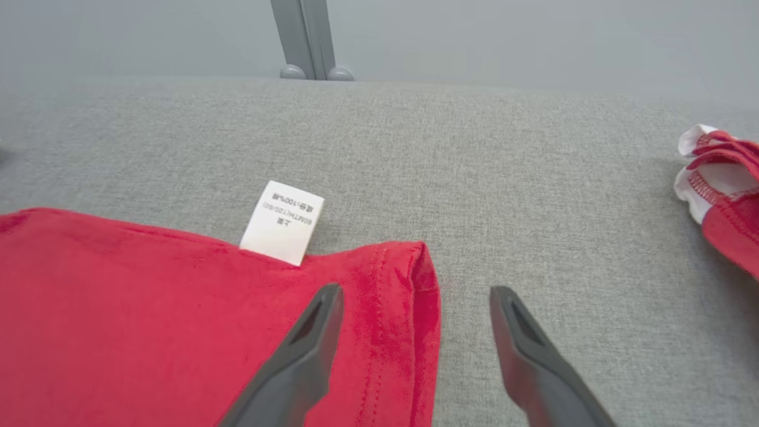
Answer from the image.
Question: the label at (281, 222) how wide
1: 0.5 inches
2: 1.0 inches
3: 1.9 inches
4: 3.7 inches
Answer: 2: 1.0 inches

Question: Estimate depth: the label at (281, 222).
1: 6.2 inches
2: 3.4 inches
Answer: 1: 6.2 inches

